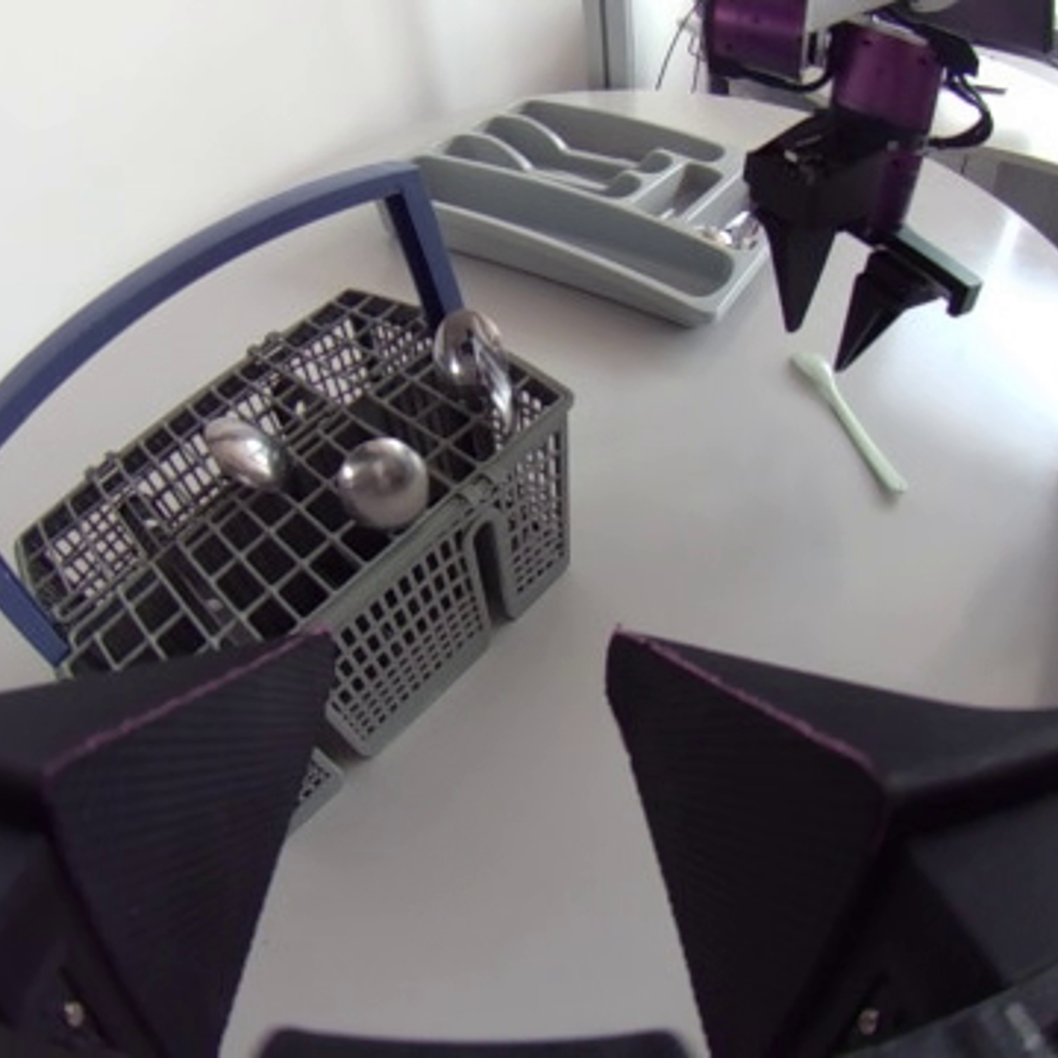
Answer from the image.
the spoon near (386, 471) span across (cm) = 3
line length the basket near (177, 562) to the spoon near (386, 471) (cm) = 10
